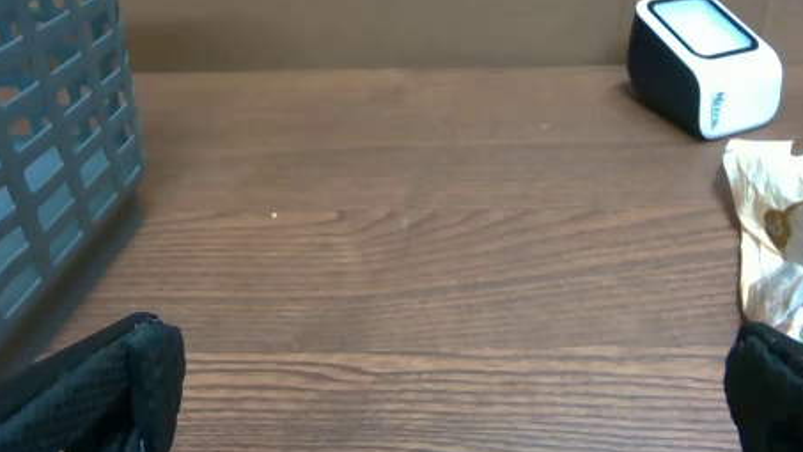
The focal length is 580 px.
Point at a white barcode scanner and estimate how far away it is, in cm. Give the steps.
Location: (704, 68)
Edges: (637, 12), (763, 124)
Size in the image = sqrt((763 - 637)**2 + (124 - 12)**2) = 169 px
Real size ~ 14.3 cm
Distance from the camera = focal length * real size / size in the image = 580 * 14.3 / 169 = 49.1 cm
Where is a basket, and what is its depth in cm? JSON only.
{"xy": [11, 151], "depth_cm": 25.5}
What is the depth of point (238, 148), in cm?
48.4
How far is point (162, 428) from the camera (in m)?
0.094
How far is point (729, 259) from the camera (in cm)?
35.4
